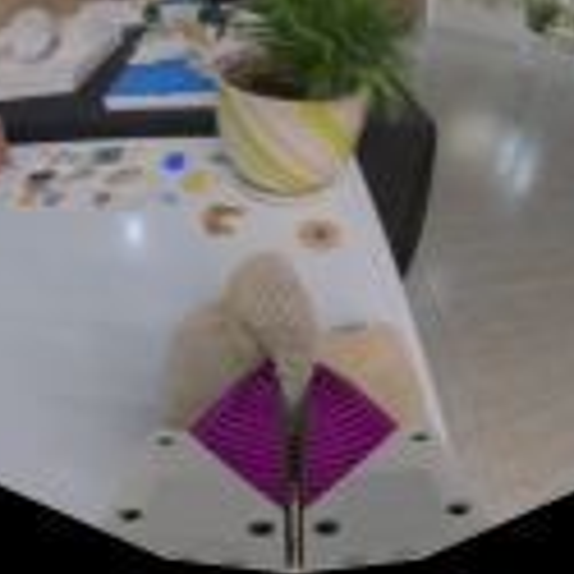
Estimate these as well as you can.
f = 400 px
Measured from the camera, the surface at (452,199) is 1884 millimeters away.
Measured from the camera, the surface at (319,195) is 502 millimeters away.
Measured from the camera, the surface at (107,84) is 761 millimeters away.
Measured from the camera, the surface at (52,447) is 271 millimeters away.
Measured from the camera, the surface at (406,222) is 875 millimeters away.
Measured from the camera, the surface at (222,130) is 426 millimeters away.
